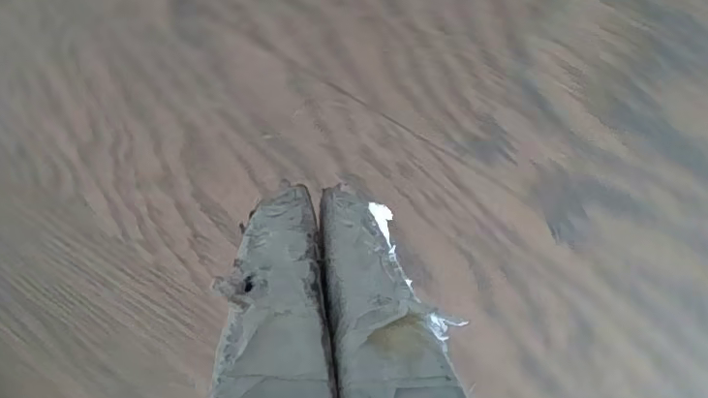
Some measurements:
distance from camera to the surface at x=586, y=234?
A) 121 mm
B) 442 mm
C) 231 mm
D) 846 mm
C)
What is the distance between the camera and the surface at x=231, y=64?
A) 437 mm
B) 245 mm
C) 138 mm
B)
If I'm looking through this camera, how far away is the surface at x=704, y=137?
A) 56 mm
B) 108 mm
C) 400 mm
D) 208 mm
D)
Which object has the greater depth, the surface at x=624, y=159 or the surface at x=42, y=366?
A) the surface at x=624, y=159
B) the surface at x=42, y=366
B)
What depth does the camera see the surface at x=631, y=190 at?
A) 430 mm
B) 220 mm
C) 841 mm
B)
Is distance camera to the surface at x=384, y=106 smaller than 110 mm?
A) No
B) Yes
A)
